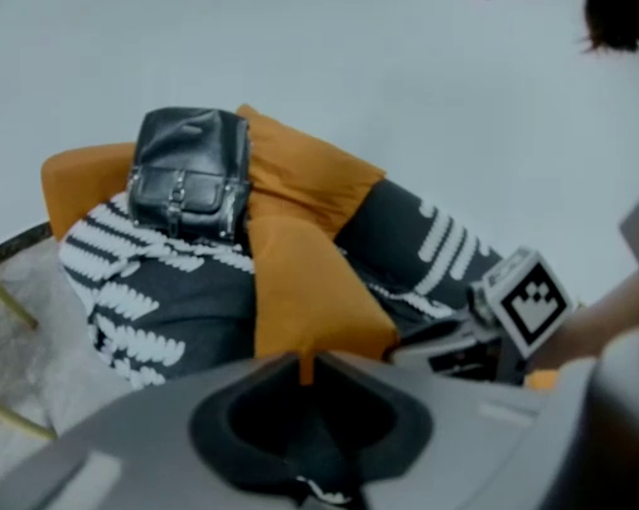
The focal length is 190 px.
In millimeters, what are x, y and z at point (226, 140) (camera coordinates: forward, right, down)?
(335, -190, -242)

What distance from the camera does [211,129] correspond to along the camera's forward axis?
12.45 inches

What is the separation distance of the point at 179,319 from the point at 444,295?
73.5 cm

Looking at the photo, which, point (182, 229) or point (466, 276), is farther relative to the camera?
point (466, 276)

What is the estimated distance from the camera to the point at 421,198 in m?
0.605

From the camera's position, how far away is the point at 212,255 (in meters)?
0.360

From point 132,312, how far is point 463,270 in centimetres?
85.0

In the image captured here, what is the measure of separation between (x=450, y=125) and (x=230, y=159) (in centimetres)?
66.2

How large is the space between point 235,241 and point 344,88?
607 millimetres

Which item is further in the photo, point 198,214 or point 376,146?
point 376,146

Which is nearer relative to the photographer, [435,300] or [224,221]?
[224,221]

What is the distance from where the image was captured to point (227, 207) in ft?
1.179

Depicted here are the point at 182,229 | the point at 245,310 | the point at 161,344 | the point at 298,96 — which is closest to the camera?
the point at 161,344

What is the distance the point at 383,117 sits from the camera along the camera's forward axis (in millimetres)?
534

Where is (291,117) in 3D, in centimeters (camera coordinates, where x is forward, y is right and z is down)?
(60.1, -9.3, -50.1)

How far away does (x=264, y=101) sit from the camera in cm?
59.1

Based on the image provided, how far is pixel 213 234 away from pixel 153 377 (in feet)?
0.932

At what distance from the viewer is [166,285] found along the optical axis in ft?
0.868

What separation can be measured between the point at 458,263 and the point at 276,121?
74.3cm

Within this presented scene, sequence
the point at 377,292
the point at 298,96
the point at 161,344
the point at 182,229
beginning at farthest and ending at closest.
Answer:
the point at 298,96
the point at 377,292
the point at 182,229
the point at 161,344

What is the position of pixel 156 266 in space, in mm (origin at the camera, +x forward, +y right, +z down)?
(282, -301, 20)

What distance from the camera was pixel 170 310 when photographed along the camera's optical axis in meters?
0.232

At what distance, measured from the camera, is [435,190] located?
0.583m
